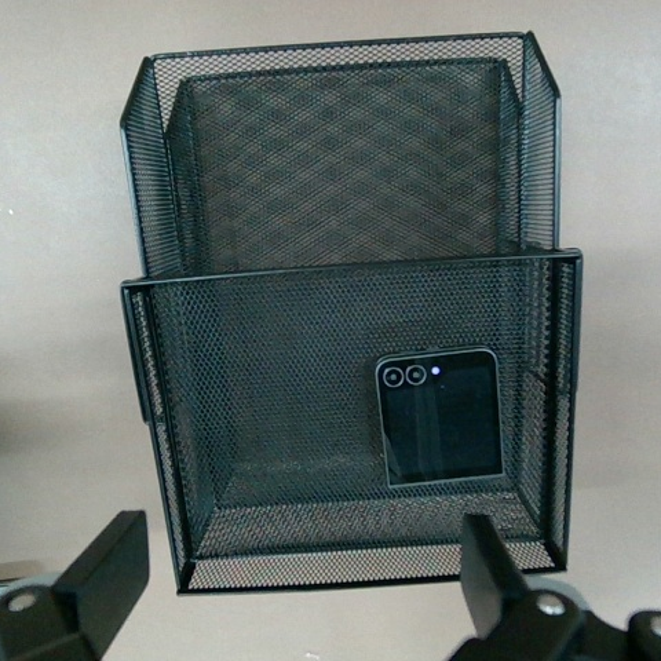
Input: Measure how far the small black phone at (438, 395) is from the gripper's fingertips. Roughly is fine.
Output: My estimate: 0.17m.
